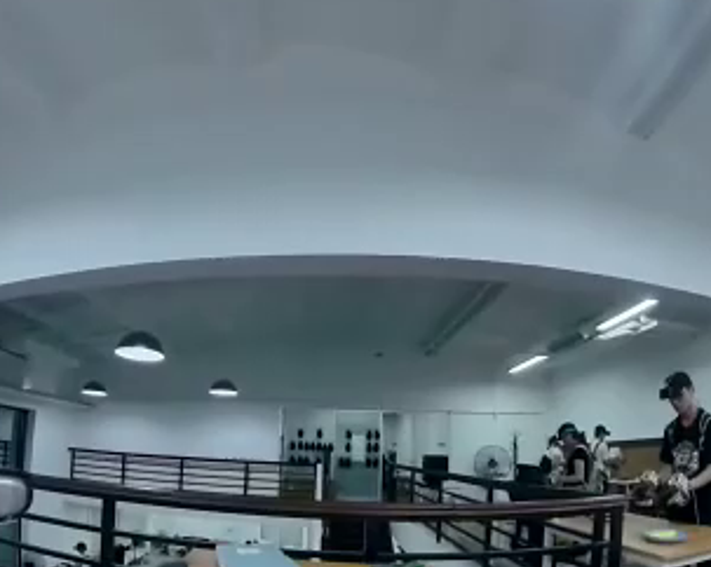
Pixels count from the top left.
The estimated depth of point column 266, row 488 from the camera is 5954 millimeters.
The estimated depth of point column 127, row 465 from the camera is 5463 millimeters.
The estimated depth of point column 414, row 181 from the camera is 2002 millimeters.
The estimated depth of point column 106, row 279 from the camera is 1729 millimeters.
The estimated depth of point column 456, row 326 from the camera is 5583 millimeters.
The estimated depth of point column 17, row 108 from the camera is 1967 millimeters.
